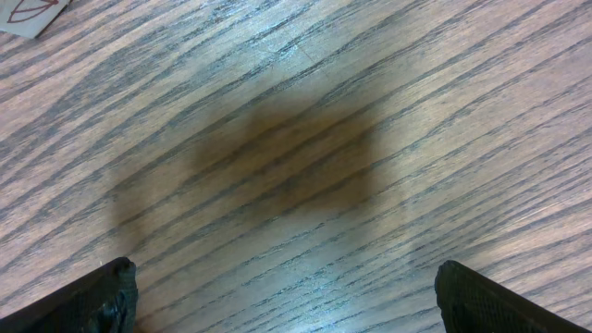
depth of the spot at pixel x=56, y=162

The spot at pixel x=56, y=162 sits about 104 millimetres away.

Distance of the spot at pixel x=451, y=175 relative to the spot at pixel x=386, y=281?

Roughly 48 millimetres.

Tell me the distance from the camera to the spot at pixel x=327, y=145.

106 millimetres.

